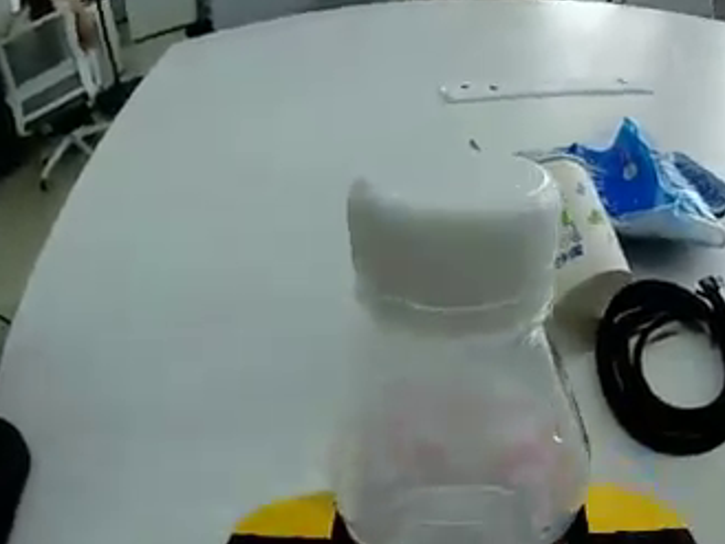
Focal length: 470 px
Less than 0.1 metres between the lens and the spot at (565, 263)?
Nope.
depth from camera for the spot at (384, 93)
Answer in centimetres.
51.6 centimetres.
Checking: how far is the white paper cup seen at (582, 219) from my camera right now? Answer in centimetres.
22.9 centimetres.
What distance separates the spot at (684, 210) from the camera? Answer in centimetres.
24.8 centimetres.
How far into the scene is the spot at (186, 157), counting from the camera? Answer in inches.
18.2 inches.
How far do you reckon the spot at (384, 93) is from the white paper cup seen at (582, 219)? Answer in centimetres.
35.1 centimetres.
